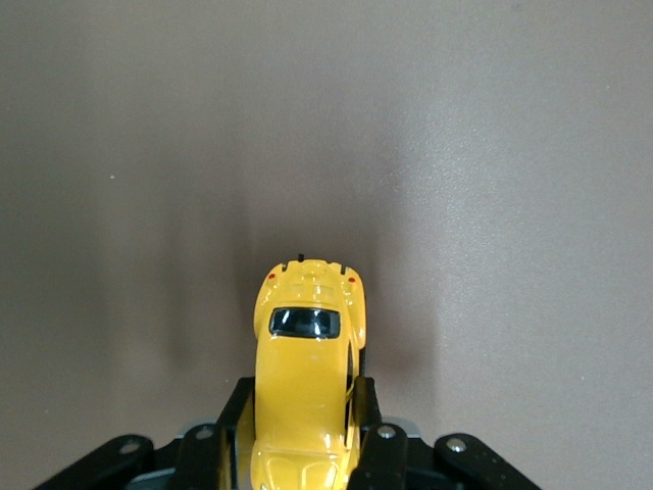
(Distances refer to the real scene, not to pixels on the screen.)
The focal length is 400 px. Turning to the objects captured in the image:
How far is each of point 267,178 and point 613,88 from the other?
0.145 m

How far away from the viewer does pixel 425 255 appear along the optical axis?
16.8cm

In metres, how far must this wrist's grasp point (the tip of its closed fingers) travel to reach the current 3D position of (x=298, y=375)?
0.027

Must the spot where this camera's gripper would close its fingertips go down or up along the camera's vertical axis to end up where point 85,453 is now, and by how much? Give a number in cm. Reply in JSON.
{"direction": "down", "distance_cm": 3.6}

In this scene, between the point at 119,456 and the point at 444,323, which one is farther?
the point at 444,323

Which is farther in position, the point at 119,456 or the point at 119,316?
the point at 119,316

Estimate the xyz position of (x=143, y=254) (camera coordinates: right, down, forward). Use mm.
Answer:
(-84, 2, 178)

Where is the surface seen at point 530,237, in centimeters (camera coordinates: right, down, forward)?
(8.4, -0.5, 16.4)

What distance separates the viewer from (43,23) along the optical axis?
0.173m

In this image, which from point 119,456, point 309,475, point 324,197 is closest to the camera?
point 119,456

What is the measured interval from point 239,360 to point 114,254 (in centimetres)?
7.5

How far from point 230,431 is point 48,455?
0.439 ft

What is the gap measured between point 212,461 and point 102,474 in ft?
0.089

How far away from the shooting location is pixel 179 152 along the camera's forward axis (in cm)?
17.3

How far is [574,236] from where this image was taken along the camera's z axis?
0.534 ft

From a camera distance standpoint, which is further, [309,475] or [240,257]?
[240,257]

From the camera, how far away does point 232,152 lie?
0.171 meters

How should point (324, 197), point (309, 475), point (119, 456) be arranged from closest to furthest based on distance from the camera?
point (119, 456), point (309, 475), point (324, 197)

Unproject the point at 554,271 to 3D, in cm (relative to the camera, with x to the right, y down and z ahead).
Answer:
(9.4, 0.9, 16.5)

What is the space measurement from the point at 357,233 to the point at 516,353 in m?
0.086

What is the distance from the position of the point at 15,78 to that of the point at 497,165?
0.214 m

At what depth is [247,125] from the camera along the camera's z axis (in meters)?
0.169

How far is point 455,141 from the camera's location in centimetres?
16.3

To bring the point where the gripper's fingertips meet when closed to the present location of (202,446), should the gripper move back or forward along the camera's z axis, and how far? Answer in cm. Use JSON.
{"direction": "back", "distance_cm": 5.6}

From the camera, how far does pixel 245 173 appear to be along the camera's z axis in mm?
171

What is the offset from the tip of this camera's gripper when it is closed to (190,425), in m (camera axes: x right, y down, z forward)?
(-0.053, 0.018, 0.015)

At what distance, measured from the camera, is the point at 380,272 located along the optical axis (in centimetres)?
17.0
